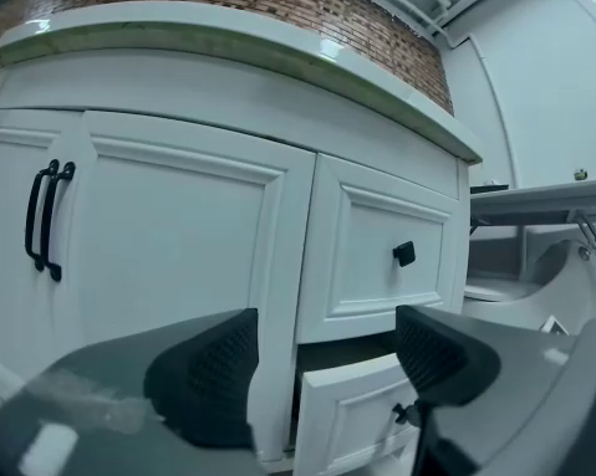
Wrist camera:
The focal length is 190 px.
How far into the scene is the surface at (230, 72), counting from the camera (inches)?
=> about 6.4 inches
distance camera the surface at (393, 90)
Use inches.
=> about 7.1 inches
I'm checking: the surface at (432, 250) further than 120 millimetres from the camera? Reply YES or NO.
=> YES
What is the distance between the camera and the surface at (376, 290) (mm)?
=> about 229 millimetres
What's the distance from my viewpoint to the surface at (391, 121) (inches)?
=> about 8.7 inches
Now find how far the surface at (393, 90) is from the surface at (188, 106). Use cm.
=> about 25.1 centimetres
